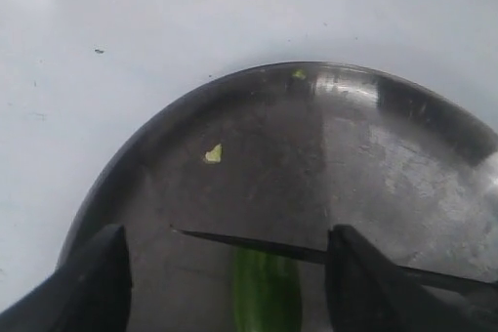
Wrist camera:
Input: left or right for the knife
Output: right
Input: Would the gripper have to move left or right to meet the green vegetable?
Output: right
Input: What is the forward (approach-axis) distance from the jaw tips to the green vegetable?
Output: 62 mm
